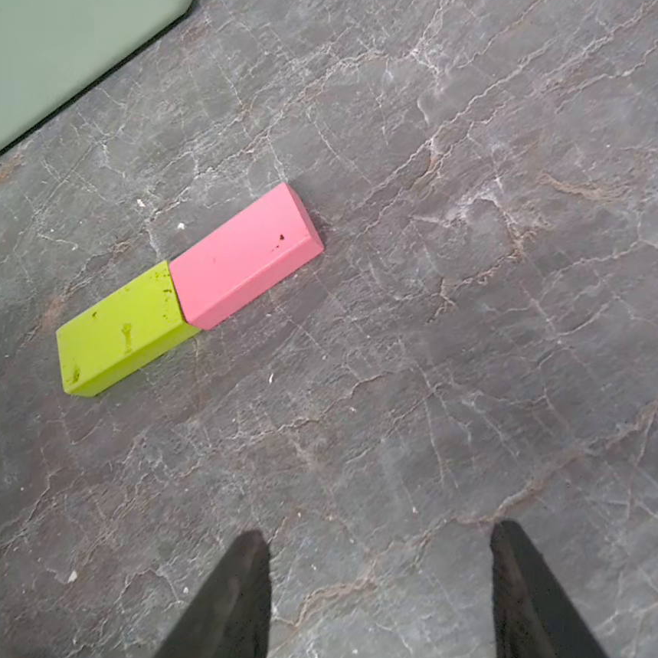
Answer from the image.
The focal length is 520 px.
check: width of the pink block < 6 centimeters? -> yep
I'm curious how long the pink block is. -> 6.1 centimeters
